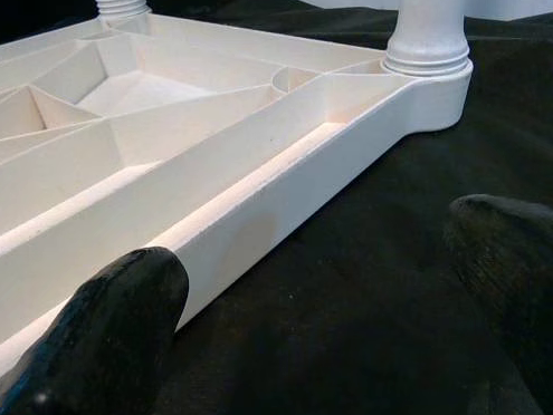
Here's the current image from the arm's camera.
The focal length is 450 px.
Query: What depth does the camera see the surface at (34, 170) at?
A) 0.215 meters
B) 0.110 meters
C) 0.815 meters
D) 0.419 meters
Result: A
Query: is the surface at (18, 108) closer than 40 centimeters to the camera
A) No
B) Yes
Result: B
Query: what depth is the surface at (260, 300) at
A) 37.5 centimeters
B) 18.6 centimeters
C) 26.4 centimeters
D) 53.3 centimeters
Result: B
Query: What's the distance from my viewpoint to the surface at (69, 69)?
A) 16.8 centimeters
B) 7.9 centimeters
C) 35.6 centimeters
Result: C
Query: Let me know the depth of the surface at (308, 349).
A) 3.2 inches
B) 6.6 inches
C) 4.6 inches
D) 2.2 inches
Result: B
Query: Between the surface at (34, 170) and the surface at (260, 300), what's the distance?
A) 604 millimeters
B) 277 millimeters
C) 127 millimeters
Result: C
